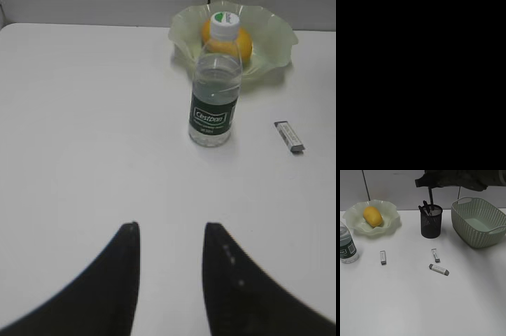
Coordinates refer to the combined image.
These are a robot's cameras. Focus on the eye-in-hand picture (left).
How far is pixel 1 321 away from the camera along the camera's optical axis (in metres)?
0.324

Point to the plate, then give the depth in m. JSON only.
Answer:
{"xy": [275, 42], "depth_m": 0.599}

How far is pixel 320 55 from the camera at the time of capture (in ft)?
2.083

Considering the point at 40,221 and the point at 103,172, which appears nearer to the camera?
the point at 40,221

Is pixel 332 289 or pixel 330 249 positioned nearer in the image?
pixel 332 289

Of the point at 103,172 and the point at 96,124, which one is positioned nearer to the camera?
the point at 103,172

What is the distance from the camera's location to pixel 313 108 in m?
0.536

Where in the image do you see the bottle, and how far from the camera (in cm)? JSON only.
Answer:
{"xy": [216, 92], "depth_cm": 40.4}

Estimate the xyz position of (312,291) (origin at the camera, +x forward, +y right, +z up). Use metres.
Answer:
(0.354, 0.145, -0.123)

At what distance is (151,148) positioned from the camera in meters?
0.471

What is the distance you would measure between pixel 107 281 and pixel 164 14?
0.660m

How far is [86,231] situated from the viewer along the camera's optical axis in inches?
15.21

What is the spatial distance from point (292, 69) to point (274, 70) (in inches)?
1.29

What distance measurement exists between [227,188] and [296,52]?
35.5cm

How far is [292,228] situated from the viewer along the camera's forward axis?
39.9 centimetres

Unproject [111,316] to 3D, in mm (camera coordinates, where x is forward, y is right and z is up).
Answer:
(72, -11, -30)

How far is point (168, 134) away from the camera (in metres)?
0.489

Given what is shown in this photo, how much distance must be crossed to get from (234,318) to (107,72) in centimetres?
55.2

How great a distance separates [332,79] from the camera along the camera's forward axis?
1.922 ft
